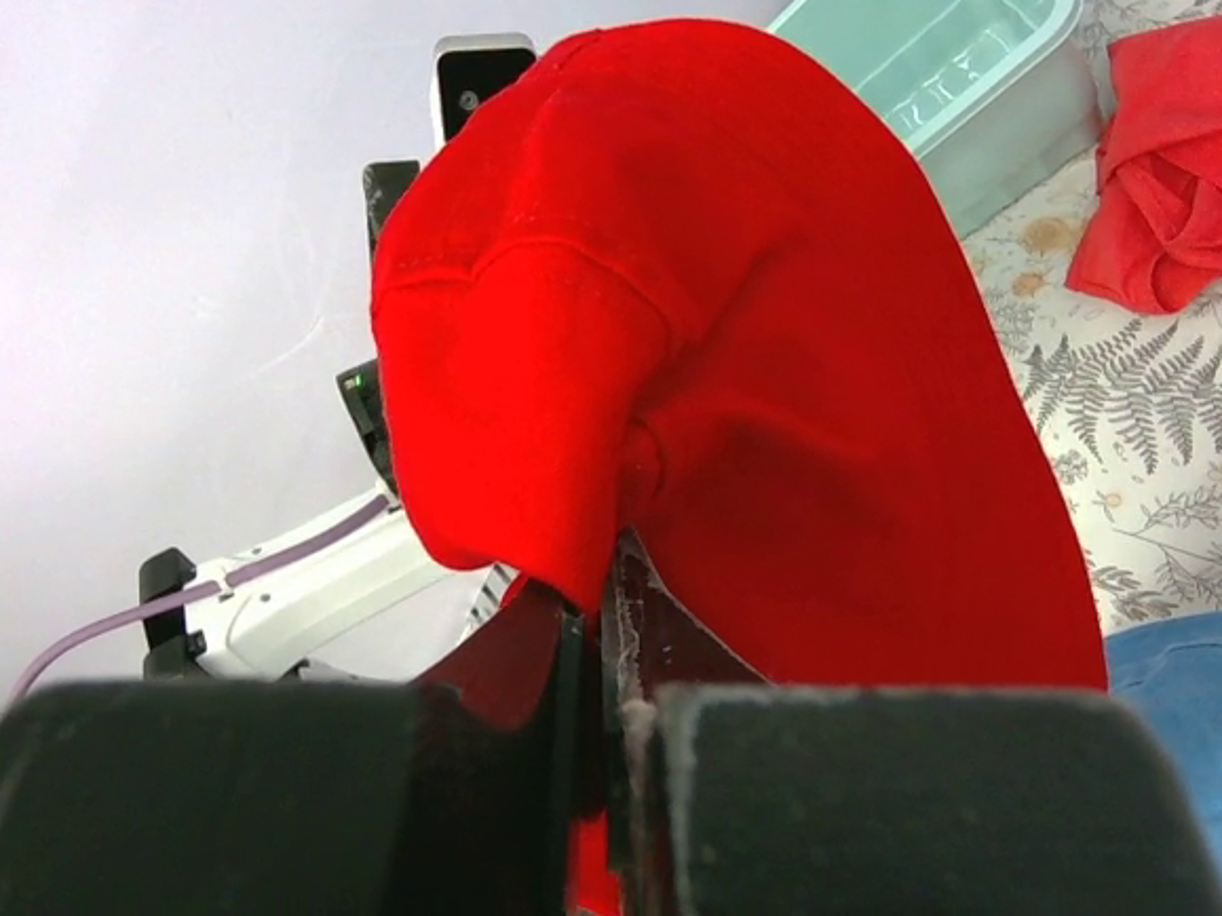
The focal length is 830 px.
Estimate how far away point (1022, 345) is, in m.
0.596
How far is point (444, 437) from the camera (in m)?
0.135
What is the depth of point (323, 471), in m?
0.813
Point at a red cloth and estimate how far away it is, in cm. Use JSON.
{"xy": [1182, 155], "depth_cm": 50.6}
